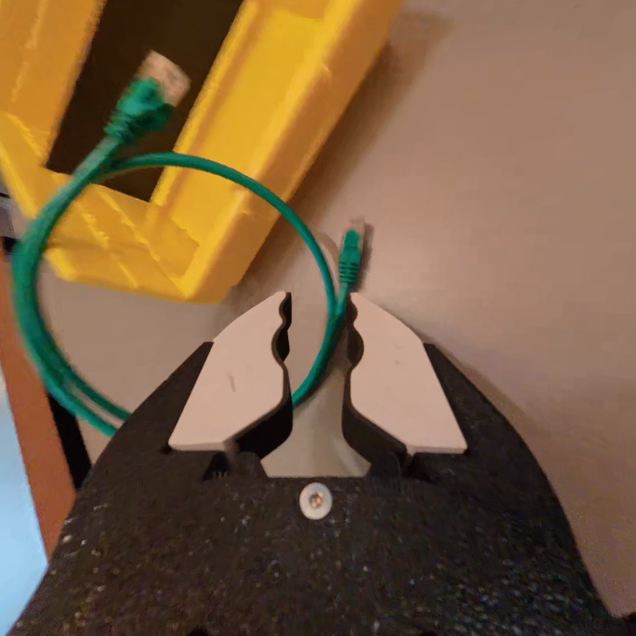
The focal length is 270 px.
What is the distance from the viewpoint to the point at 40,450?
0.28 m

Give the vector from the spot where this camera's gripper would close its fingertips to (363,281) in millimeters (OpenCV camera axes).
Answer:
(28, -12, 20)

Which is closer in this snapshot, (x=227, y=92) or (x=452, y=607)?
(x=452, y=607)

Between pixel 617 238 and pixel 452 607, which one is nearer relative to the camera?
pixel 452 607

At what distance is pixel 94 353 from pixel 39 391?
9.1cm

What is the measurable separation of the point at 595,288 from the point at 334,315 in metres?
0.12

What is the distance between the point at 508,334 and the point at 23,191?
0.28m

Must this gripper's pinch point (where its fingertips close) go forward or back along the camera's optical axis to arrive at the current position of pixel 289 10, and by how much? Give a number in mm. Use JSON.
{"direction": "forward", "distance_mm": 53}

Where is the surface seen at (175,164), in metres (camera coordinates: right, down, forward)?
(-0.070, -0.076, 0.132)

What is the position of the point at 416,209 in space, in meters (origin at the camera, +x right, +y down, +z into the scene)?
(0.056, -0.061, 0.150)

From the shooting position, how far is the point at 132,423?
0.07 meters

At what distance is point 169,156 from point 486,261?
164mm

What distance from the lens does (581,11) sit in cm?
12.1

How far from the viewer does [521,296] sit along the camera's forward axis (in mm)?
126

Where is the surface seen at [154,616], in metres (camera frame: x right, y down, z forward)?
(-0.023, 0.042, 0.037)

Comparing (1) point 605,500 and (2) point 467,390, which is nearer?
(2) point 467,390

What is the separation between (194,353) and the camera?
0.09 meters

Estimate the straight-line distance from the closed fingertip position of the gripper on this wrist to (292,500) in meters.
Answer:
0.10

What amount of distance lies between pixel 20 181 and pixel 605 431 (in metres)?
0.33

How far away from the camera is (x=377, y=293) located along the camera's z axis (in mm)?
158

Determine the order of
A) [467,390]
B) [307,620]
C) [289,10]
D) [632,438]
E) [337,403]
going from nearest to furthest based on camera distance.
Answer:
1. [307,620]
2. [467,390]
3. [632,438]
4. [337,403]
5. [289,10]

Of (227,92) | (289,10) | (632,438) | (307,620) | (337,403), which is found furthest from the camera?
(227,92)

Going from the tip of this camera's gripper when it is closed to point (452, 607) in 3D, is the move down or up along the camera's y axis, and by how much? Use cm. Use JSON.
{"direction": "down", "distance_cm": 5.2}

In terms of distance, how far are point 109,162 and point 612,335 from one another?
232mm

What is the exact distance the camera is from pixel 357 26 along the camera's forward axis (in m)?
0.13

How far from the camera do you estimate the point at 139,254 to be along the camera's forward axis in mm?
166

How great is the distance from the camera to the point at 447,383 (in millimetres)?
78
